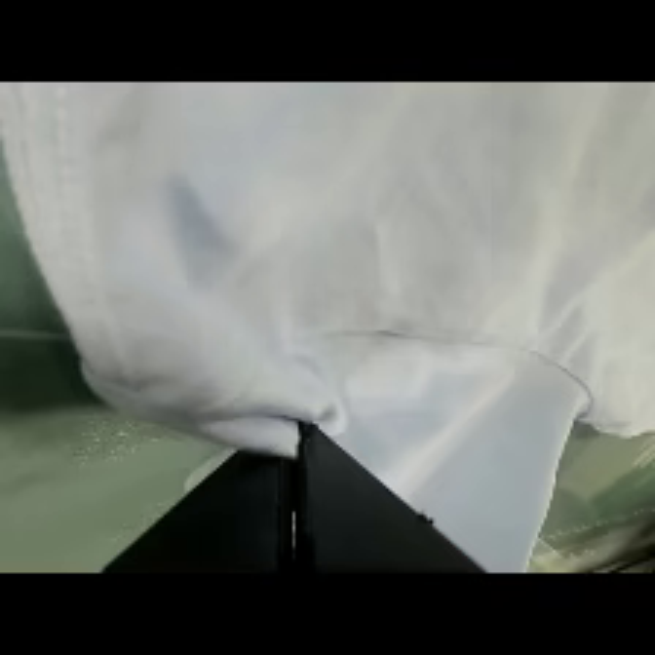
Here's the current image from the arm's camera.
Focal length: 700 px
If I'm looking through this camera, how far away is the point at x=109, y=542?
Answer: roughly 17.4 centimetres
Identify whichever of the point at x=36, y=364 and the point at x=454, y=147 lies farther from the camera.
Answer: the point at x=454, y=147
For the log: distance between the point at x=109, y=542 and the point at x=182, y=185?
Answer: roughly 9.8 centimetres
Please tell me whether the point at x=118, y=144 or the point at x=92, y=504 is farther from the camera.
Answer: the point at x=92, y=504
